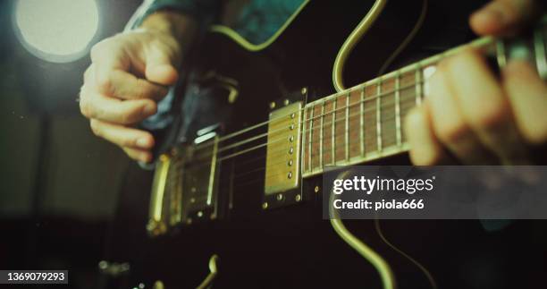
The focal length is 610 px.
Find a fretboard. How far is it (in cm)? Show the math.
Pixel: (384, 109)
Edge pixels: (302, 150), (542, 32)
Apparent size = √((542 − 302)² + (150 − 32)²) = 267 px
True size ≈ 22.0 cm
Distance = focal length × true size ÷ apparent size = 610 × 22.0 ÷ 267 = 50.3 cm
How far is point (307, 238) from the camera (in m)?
0.548
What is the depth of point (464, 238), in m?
0.520
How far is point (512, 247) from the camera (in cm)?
50.9
